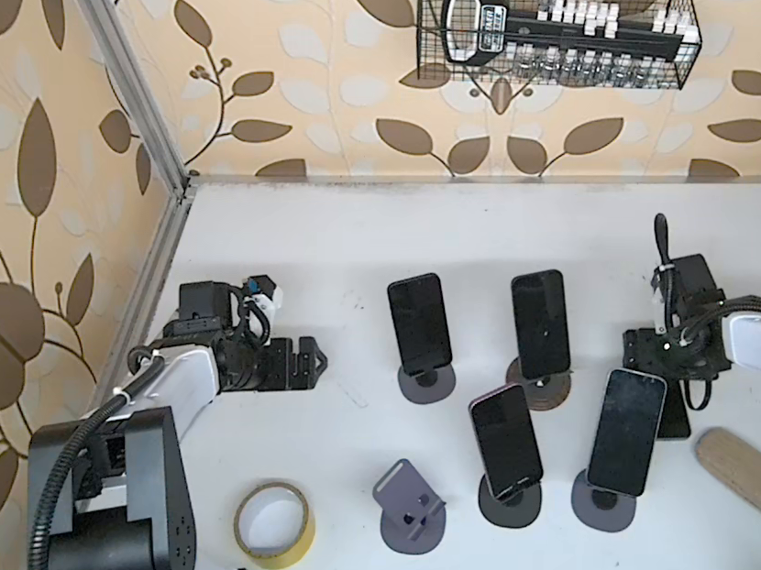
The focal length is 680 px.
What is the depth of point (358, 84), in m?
1.106
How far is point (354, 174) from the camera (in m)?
1.260
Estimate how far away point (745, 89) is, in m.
1.107
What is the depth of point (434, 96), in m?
1.126
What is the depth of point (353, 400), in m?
0.960
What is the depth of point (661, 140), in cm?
119.5
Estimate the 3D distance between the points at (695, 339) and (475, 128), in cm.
58.5
